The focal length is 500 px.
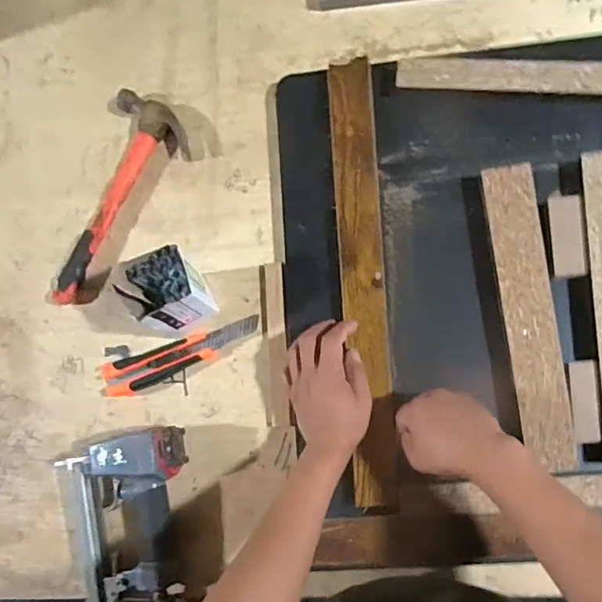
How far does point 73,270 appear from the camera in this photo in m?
0.627

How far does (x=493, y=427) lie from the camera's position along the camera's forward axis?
0.399 m

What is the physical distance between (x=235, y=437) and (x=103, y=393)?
0.532 feet

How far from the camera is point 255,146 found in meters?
0.632

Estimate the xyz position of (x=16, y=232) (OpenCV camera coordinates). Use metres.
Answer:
(-0.330, -0.069, 0.664)

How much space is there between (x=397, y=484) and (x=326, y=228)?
0.284 meters

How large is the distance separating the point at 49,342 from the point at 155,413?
0.157 meters

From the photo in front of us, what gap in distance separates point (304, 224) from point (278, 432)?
0.755ft

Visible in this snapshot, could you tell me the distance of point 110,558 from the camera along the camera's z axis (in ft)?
1.734

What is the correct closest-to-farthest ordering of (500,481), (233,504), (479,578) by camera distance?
1. (500,481)
2. (479,578)
3. (233,504)

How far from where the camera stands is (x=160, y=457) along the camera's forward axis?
1.690 ft

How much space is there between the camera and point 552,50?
593 millimetres

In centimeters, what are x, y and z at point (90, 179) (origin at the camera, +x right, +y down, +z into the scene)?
(-24.7, -13.4, 67.9)

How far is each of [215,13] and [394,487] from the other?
59.1 cm

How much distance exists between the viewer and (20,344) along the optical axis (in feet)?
2.078

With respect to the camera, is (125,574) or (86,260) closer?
(125,574)

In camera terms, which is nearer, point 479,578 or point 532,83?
point 479,578

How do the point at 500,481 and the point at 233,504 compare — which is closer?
the point at 500,481

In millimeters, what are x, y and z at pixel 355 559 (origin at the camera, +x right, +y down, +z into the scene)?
(56, 268, 471)

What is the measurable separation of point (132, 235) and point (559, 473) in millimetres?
544

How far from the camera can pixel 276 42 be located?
2.174 feet

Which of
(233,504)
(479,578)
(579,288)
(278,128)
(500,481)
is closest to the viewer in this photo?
(500,481)

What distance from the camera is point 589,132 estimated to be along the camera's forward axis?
1.766 feet
